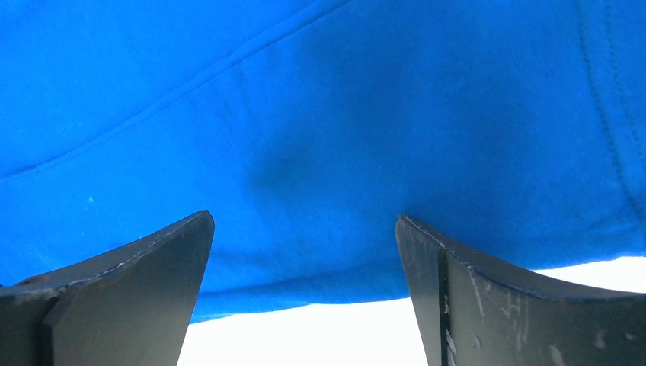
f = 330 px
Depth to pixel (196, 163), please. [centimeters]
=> 18.0
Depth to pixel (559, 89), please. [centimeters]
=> 11.8
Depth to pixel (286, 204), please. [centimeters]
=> 16.8
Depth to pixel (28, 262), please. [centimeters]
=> 25.8
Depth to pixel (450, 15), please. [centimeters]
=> 12.3
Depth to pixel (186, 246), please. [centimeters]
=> 12.1
